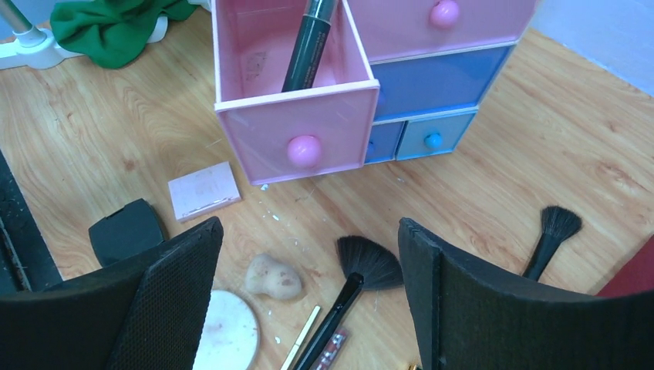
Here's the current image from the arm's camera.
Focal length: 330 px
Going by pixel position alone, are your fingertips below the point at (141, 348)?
no
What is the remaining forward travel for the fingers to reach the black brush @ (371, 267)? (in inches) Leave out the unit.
3
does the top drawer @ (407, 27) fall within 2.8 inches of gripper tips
no
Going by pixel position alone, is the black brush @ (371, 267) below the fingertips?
yes
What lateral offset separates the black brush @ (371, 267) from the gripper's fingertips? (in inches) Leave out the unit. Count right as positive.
+2
